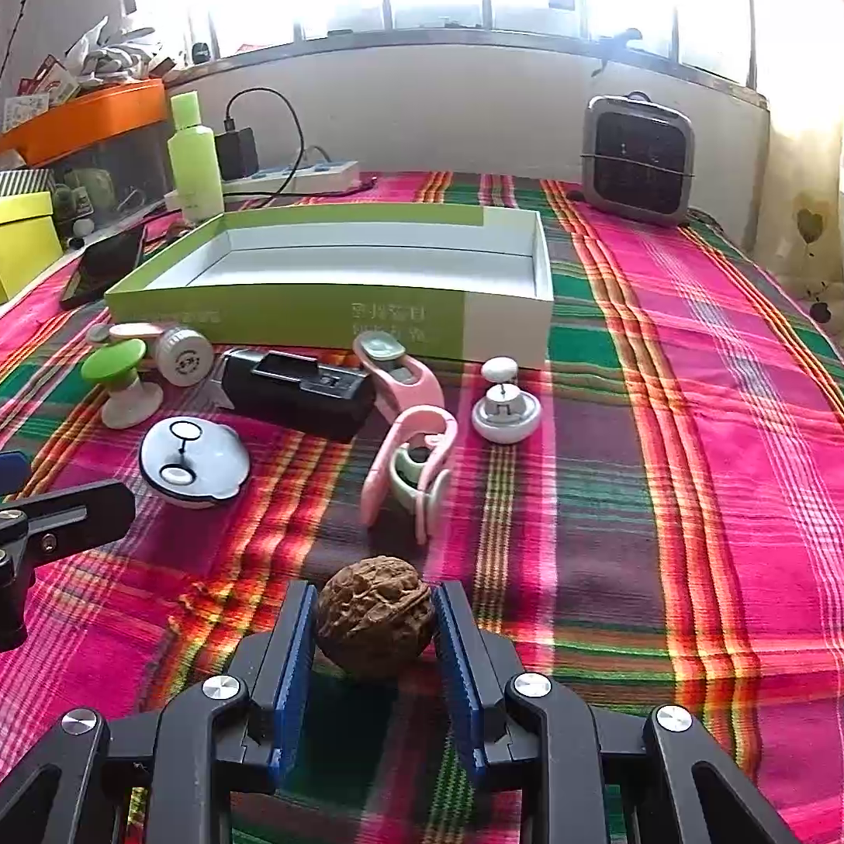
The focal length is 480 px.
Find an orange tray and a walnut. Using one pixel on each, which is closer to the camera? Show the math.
Orange tray: at (112, 111), depth: about 43.5 cm
Walnut: at (375, 608), depth: about 10.5 cm
Compare the depths: 10.5 < 43.5
Closer: walnut
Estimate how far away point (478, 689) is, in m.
0.08
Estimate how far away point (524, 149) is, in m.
0.54
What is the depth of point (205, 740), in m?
0.06
